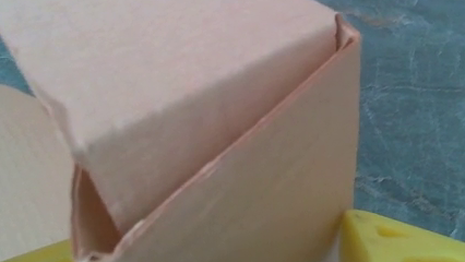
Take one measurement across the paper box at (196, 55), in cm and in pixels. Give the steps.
Real size: about 4.1 cm
Endpoints: (52, 120), (315, 3)
Apparent size = sqrt((315 - 52)^2 + (120 - 3)^2) = 288 px
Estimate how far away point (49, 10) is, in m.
0.067
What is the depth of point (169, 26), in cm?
6.4
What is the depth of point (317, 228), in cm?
8.5
